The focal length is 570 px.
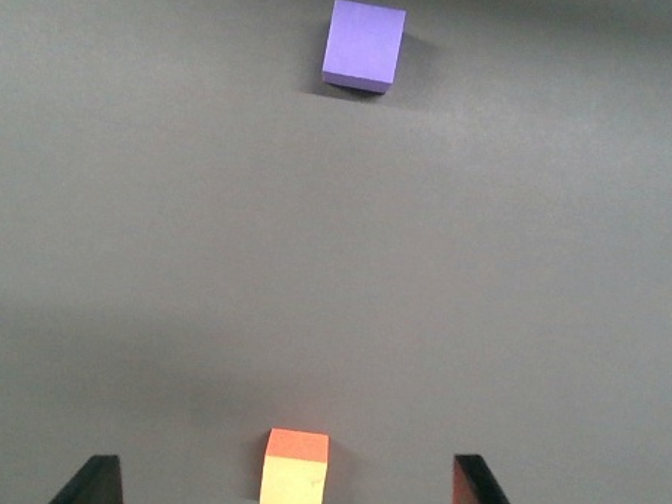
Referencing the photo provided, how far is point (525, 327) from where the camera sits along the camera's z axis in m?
0.575

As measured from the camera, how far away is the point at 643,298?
57.2 centimetres

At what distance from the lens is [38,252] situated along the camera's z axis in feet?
1.840

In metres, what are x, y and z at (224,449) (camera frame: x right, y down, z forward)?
(-0.119, 0.210, 0.588)

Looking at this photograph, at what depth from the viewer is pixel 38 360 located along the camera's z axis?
574 mm

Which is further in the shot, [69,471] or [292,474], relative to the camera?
[69,471]

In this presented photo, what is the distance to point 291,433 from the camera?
578 millimetres

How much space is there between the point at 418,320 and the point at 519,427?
6.17 inches

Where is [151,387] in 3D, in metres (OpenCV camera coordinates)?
(-0.194, 0.142, 0.579)

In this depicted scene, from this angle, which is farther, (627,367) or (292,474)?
(627,367)

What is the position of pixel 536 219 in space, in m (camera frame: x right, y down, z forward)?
(0.196, -0.031, 0.562)

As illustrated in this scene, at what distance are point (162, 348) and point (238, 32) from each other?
1.052ft

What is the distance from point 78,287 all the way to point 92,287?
0.050ft

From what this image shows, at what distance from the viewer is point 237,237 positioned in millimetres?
561

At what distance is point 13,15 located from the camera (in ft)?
1.751

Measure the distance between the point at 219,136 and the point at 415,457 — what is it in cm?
38.6

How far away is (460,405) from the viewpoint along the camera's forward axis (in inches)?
22.99

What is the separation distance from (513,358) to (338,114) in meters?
0.301

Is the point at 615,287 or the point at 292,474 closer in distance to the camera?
the point at 292,474

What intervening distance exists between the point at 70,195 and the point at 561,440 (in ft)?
1.843

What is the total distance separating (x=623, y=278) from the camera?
22.42 inches
